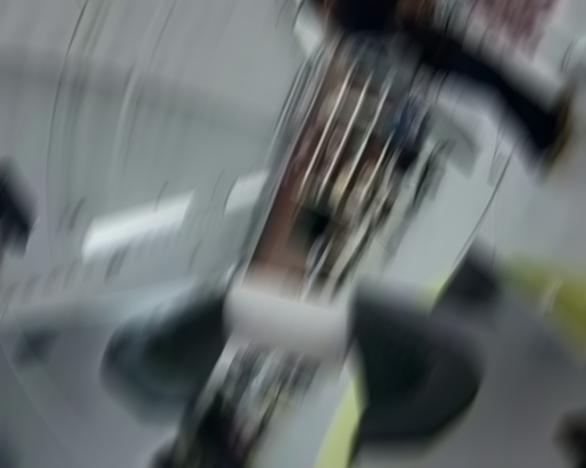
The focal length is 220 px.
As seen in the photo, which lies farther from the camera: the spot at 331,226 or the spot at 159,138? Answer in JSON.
{"estimate": "spot at 331,226"}
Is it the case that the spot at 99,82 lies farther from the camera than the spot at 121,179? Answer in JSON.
{"estimate": false}
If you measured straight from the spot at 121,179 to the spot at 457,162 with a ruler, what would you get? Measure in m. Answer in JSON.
{"estimate_m": 3.45}
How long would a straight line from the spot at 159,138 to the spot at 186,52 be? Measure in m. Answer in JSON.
{"estimate_m": 0.94}
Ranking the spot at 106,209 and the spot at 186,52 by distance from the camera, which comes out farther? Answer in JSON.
{"estimate": "spot at 106,209"}
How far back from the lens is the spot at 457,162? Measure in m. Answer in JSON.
{"estimate_m": 1.85}
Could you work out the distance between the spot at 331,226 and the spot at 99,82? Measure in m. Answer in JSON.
{"estimate_m": 4.84}
